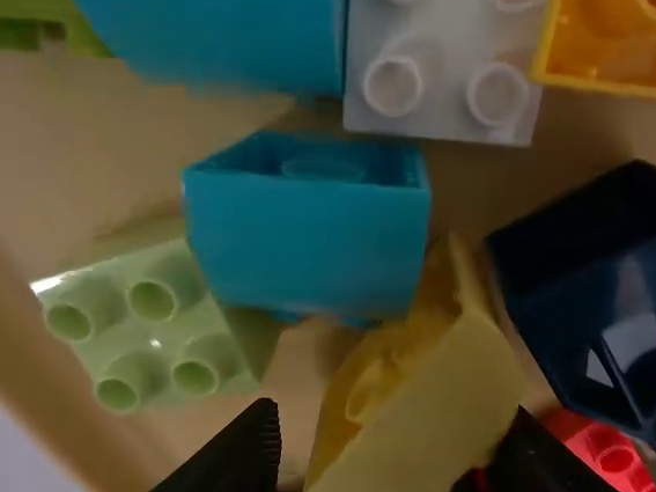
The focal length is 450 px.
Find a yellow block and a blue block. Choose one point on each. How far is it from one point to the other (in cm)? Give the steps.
Yellow block: pixel (420, 403), depth: about 6.6 cm
Blue block: pixel (620, 276), depth: about 6.6 cm
Offset in the image plane: about 3.5 cm
Depth offset = 6.6 - 6.6 = 0.0 cm
Total distance = sqrt(offset in the image plane^2 + depth offset^2) = sqrt(3.5^2 + 0.0^2) = 3.5 cm
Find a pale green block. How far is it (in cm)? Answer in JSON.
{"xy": [155, 342], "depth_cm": 8.2}
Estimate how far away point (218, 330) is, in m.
0.079
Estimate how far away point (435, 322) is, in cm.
6.7
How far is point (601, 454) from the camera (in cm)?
10.3
